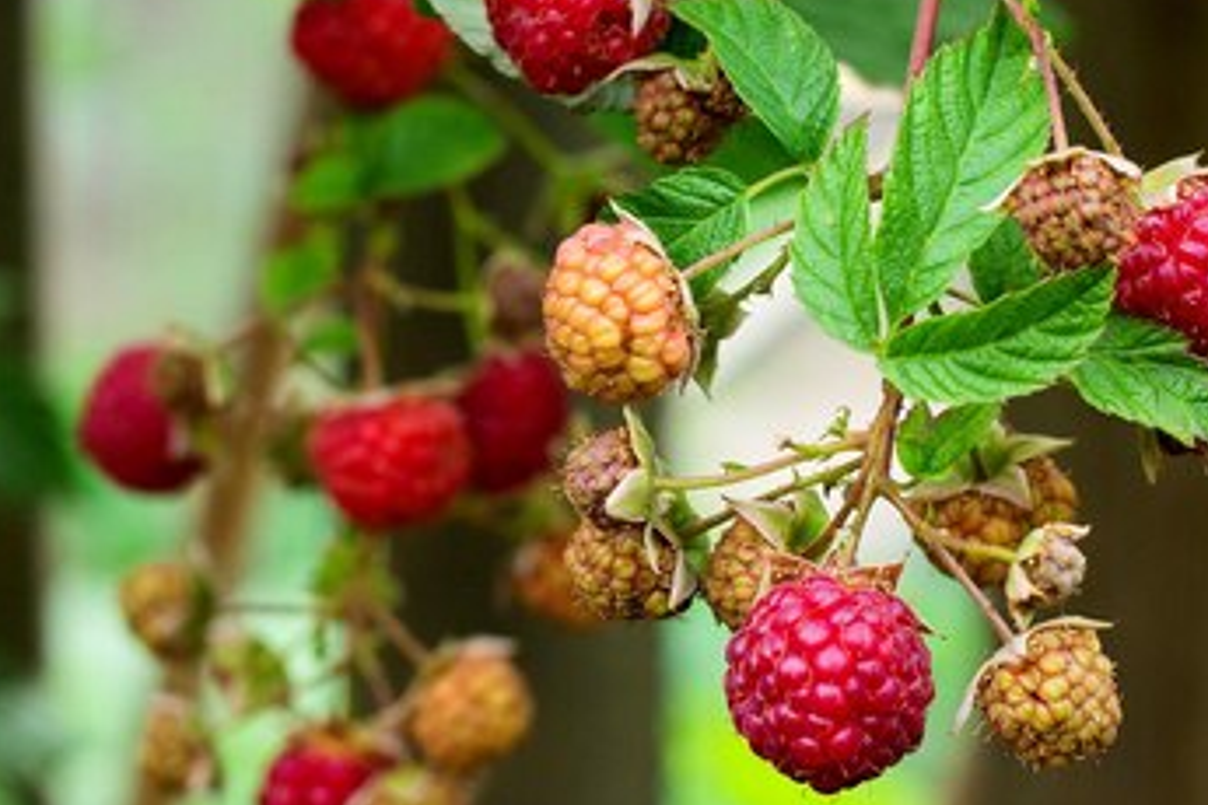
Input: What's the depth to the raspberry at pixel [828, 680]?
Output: Approximately 15.2 inches
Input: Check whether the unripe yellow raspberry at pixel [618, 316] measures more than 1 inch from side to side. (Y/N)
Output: N
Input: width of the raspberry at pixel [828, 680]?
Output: Approximately 0.7 inches
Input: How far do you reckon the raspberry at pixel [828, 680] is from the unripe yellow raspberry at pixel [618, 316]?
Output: Approximately 1.5 inches
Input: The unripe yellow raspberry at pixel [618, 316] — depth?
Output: Approximately 15.6 inches
